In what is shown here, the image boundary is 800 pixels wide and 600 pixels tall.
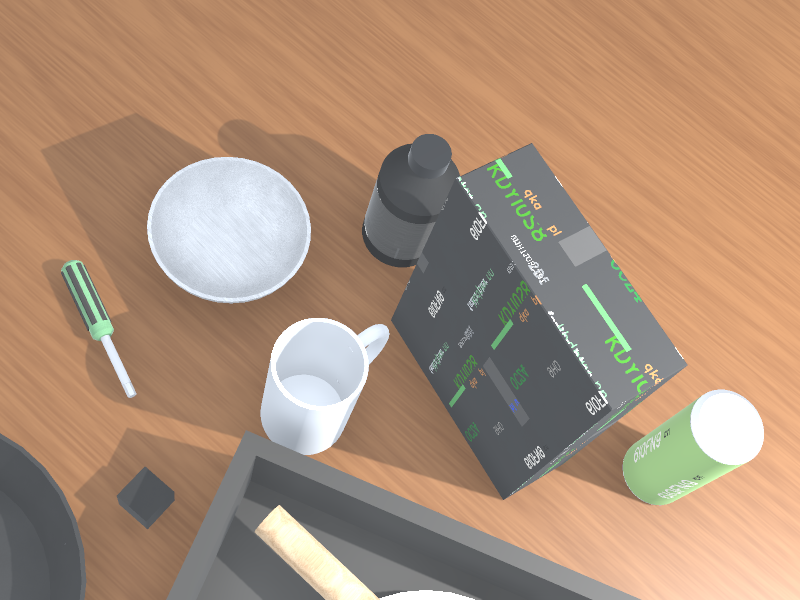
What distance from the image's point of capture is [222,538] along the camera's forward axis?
739mm

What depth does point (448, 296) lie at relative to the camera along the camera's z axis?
28.77 inches

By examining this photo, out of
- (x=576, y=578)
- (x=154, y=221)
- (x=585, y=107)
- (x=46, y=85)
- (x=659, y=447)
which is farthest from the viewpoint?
(x=585, y=107)

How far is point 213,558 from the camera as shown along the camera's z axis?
28.92 inches

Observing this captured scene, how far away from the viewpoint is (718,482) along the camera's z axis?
0.848 meters

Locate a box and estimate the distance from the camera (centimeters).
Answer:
(527, 322), 64.4 centimeters

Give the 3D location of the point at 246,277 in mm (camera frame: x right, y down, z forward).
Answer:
(-121, -18, 840)

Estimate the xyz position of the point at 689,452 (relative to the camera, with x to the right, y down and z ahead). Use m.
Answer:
(0.198, 0.104, 0.729)

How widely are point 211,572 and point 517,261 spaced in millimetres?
318

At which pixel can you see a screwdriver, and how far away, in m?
(94, 315), 0.792 m

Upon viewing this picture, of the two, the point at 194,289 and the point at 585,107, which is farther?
the point at 585,107

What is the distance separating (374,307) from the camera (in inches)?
33.63

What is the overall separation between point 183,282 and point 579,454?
0.336 metres

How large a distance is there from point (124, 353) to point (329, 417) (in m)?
0.188

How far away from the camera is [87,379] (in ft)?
2.591

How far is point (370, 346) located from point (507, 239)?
0.627ft

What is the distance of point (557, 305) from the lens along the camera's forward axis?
0.621 metres

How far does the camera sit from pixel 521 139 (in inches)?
37.15

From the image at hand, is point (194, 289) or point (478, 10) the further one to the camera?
point (478, 10)
